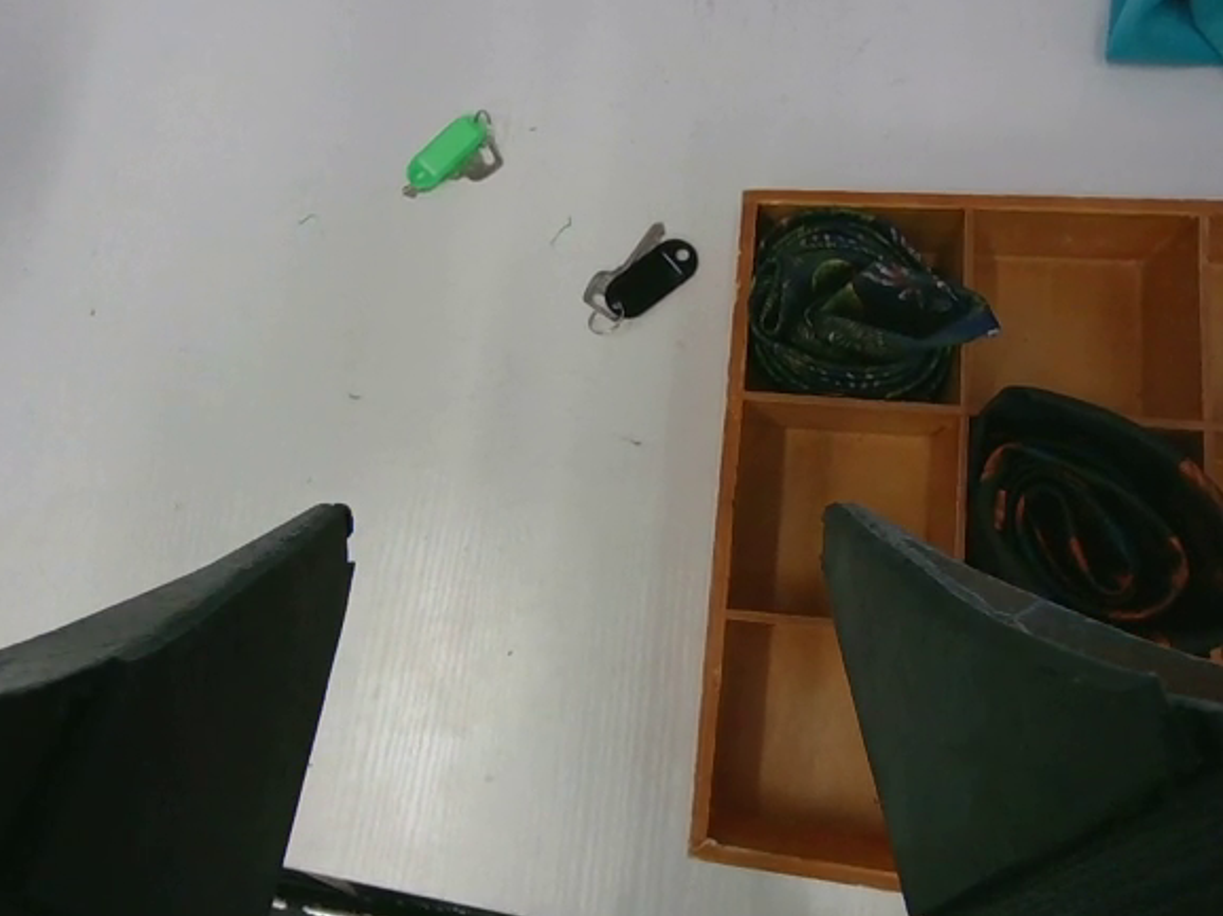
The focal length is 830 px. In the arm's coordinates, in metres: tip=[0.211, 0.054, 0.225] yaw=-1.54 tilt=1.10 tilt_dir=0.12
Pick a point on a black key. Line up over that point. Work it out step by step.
Black key: pixel (644, 280)
Spot straight below the gripper: (674, 566)
Offset right in the image ≈ -0.011 m
Offset up in the image ≈ 0.131 m
Image right, in the arm's axes = (cos(yaw), sin(yaw)) = (cos(-1.54), sin(-1.54)) = (0.031, -1.000)
Image up, in the arm's axes = (-sin(yaw), cos(yaw)) = (1.000, 0.031)
Move = offset right × image right + offset up × image up = -0.011 × (0.031, -1.000) + 0.131 × (1.000, 0.031) = (0.131, 0.015) m
Goal = tip + move = (0.211, 0.054) + (0.131, 0.015) = (0.342, 0.069) m
Length of the move = √(0.131² + 0.015²) = 0.132 m
Lined up before the move (within 0.02 m)? 0.132 ≥ 0.02, so no
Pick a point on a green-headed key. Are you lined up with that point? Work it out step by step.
Green-headed key: pixel (449, 149)
Spot straight below the gripper: (674, 566)
Offset right in the image ≈ -0.108 m
Offset up in the image ≈ 0.207 m
Image right, in the arm's axes = (cos(yaw), sin(yaw)) = (cos(-1.54), sin(-1.54)) = (0.031, -1.000)
Image up, in the arm's axes = (-sin(yaw), cos(yaw)) = (1.000, 0.031)
Move = offset right × image right + offset up × image up = -0.108 × (0.031, -1.000) + 0.207 × (1.000, 0.031) = (0.204, 0.114) m
Goal = tip + move = (0.211, 0.054) + (0.204, 0.114) = (0.415, 0.168) m
Length of the move = √(0.204² + 0.114²) = 0.234 m
Lined up (within 0.02 m)? 0.234 ≥ 0.02, so no
